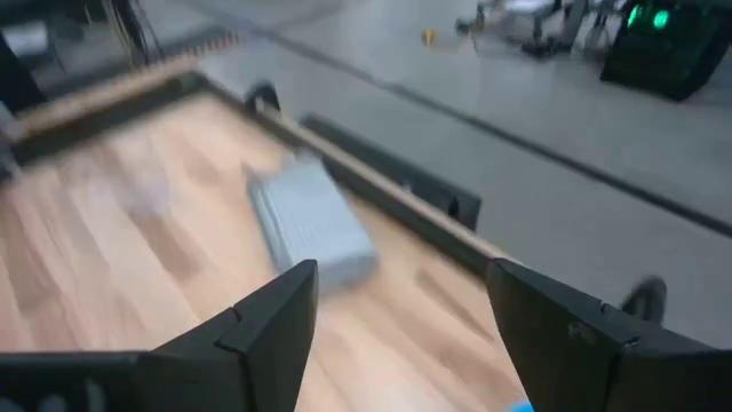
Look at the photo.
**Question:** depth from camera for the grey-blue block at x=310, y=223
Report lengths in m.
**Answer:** About 0.42 m.

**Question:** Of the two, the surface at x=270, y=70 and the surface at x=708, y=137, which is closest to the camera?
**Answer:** The surface at x=708, y=137.

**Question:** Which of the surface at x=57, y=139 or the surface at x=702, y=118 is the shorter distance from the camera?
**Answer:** The surface at x=57, y=139.

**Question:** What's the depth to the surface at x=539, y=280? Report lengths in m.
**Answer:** About 0.09 m.

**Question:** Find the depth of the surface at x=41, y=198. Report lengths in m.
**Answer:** About 0.51 m.

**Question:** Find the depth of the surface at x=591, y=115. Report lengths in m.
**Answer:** About 2.07 m.

